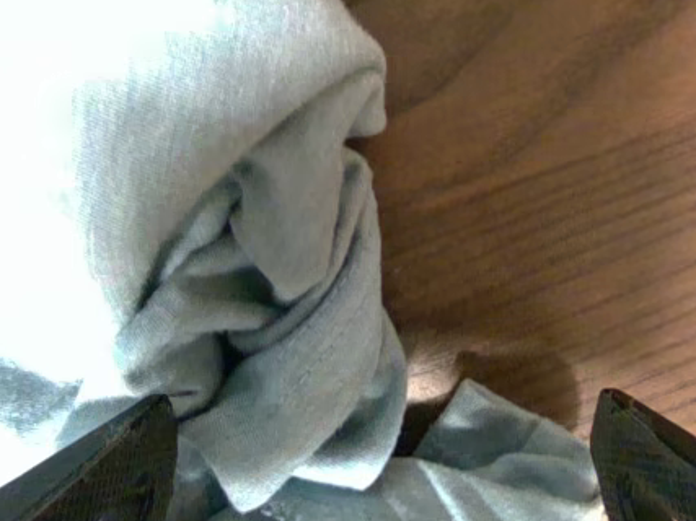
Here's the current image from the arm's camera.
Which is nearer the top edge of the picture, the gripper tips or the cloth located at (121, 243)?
the cloth located at (121, 243)
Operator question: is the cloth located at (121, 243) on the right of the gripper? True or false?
false
